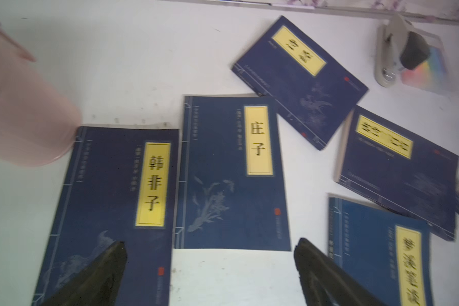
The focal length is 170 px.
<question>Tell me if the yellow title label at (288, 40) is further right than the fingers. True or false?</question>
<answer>true</answer>
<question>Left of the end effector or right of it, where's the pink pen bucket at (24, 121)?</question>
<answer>left</answer>
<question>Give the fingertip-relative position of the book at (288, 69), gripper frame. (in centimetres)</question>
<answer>right: 13.0 cm, up: 7.3 cm, forward: 25.7 cm</answer>
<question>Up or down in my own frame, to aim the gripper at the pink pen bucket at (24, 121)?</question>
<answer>up</answer>
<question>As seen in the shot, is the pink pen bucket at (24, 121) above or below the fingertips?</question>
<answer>above</answer>
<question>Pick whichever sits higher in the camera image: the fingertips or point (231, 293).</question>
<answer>the fingertips</answer>
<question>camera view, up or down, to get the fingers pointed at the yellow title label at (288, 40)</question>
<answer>up</answer>
